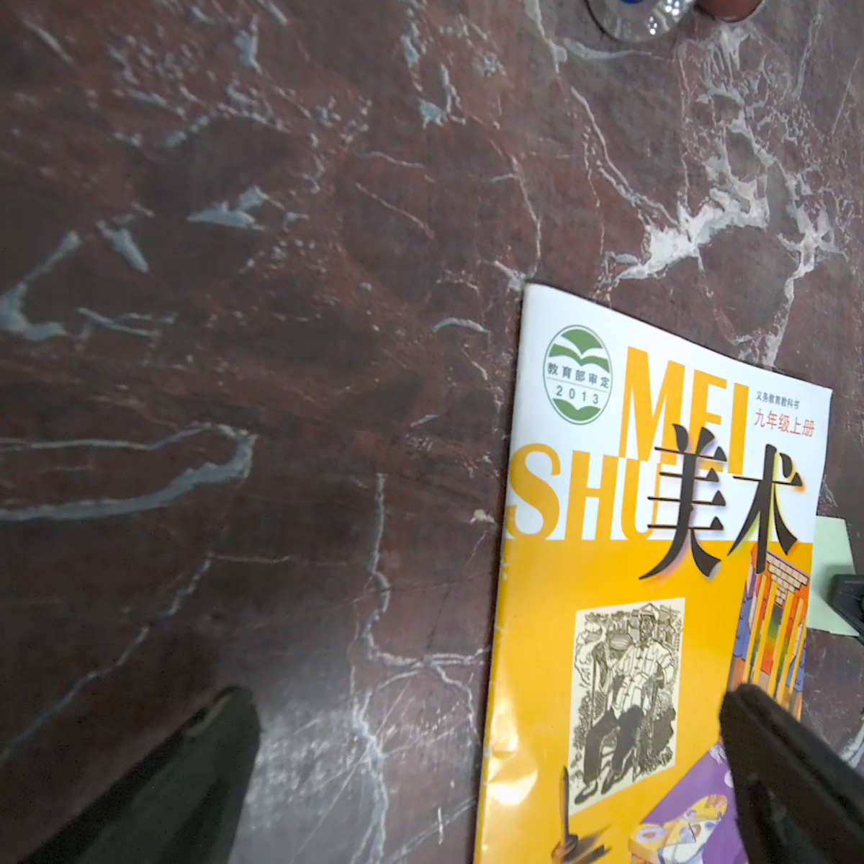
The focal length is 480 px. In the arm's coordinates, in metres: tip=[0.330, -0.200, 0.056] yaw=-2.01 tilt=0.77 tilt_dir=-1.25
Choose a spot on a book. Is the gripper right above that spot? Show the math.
Book: pixel (664, 442)
Going straight down, the gripper lands at: (402, 638)
Offset right in the image ≈ 0.105 m
Offset up in the image ≈ 0.048 m
Image right, in the arm's axes = (cos(yaw), sin(yaw)) = (cos(-2.01), sin(-2.01)) = (-0.425, -0.905)
Image up, in the arm's axes = (-sin(yaw), cos(yaw)) = (0.905, -0.425)
Move = offset right × image right + offset up × image up = 0.105 × (-0.425, -0.905) + 0.048 × (0.905, -0.425) = (-0.001, -0.115) m
Goal = tip + move = (0.330, -0.200) + (-0.001, -0.115) = (0.329, -0.315) m
Length of the move = √((-0.001)² + (-0.115)²) = 0.115 m
Lined up (within 0.02 m)? 0.115 ≥ 0.02, so no
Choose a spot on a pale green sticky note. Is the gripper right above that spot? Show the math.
Pale green sticky note: pixel (832, 559)
Going straight down, the gripper lands at: (402, 638)
Offset right in the image ≈ 0.251 m
Offset up in the image ≈ -0.011 m, ignoring height (the point only appears above the landing spot because of the viewpoint)
Image right, in the arm's axes = (cos(yaw), sin(yaw)) = (cos(-2.01), sin(-2.01)) = (-0.425, -0.905)
Image up, in the arm's axes = (-sin(yaw), cos(yaw)) = (0.905, -0.425)
Move = offset right × image right + offset up × image up = 0.251 × (-0.425, -0.905) + (-0.011) × (0.905, -0.425) = (-0.117, -0.222) m
Goal = tip + move = (0.330, -0.200) + (-0.117, -0.222) = (0.213, -0.422) m
Length of the move = √((-0.117)² + (-0.222)²) = 0.251 m
Lined up (within 0.02 m)? 0.251 ≥ 0.02, so no
